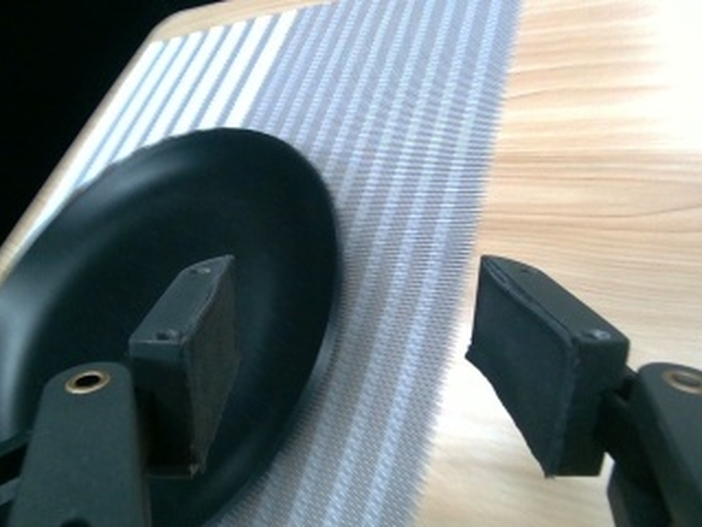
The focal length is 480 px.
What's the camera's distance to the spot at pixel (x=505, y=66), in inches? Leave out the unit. 8.7
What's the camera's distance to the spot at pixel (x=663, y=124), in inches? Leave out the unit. 7.0
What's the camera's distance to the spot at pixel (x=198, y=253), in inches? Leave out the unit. 9.1
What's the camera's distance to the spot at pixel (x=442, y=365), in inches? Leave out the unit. 6.5
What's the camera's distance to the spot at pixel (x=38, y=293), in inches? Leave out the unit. 9.8
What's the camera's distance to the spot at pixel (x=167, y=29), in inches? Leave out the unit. 15.9
